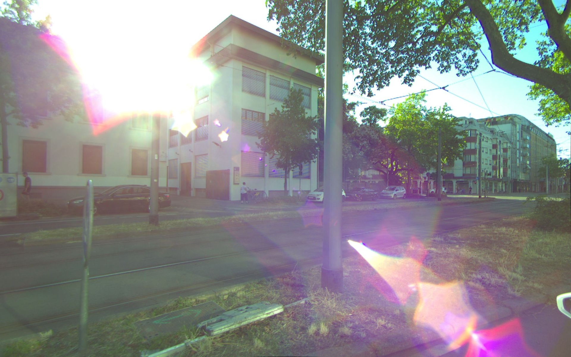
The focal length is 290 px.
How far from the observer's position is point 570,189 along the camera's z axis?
364 inches

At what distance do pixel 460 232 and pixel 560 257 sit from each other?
8.36ft

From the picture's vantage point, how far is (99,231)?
812 cm

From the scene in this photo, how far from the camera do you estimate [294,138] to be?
23.8 metres

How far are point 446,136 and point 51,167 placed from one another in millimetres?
46337

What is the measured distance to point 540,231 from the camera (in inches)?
313

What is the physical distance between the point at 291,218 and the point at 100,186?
567 inches

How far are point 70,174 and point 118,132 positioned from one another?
383 centimetres

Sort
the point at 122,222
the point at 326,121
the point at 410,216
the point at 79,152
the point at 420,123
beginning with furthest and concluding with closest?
the point at 420,123 > the point at 79,152 > the point at 410,216 > the point at 122,222 > the point at 326,121

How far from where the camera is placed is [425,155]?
44154mm

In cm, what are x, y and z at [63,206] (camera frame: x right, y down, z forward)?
(-1142, 124, 1491)

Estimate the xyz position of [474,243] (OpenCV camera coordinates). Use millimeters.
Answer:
(4158, 1353, 6523)

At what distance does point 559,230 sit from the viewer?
8.08 metres

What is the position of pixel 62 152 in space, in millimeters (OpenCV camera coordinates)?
(-13772, -1643, 17947)

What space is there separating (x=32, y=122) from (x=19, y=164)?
4.48m

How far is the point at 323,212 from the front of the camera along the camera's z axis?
3634 mm

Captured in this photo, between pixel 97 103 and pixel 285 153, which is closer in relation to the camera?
pixel 97 103

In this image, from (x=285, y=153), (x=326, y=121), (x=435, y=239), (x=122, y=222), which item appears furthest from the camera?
(x=285, y=153)

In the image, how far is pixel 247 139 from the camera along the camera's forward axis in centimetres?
2703

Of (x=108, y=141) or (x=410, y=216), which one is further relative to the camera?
(x=108, y=141)

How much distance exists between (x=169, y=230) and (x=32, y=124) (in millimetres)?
10726

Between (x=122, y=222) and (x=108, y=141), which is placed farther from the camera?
(x=108, y=141)

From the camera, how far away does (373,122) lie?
4146 cm
